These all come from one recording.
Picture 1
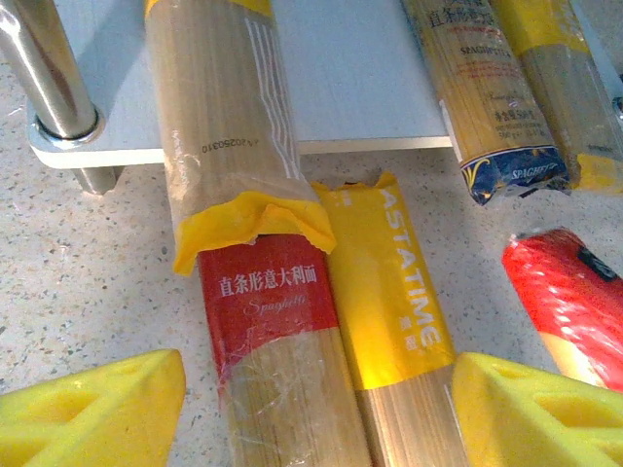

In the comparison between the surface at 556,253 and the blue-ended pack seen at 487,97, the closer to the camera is the surface at 556,253.
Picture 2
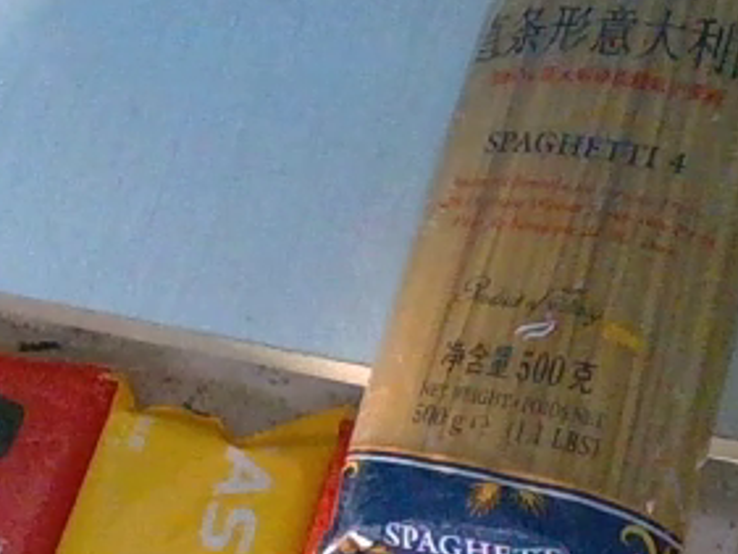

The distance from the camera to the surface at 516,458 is 0.22m.
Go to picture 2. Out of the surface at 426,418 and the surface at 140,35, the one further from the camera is the surface at 140,35.
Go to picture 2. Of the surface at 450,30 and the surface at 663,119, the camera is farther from the surface at 450,30.
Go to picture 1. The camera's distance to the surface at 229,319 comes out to 0.22m.
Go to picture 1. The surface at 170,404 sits 0.09m from the camera.
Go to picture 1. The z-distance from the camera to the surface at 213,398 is 0.23m.
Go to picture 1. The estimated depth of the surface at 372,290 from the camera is 0.25m.
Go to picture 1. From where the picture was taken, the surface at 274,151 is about 0.18m away.
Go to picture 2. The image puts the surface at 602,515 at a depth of 0.22m.
